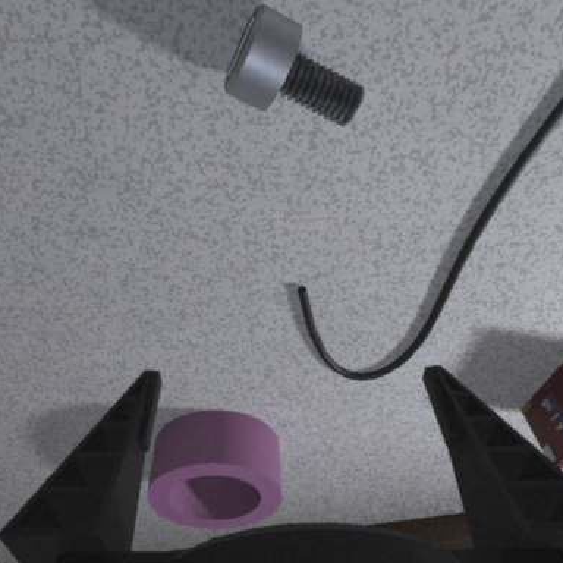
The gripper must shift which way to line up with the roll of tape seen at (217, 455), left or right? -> Left
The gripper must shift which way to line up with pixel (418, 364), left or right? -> Right
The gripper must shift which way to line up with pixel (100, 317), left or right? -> Left
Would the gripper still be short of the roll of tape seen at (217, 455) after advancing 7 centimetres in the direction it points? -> Yes
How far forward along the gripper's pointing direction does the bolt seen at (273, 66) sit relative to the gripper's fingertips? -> 104 millimetres
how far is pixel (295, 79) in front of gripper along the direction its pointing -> 117 millimetres
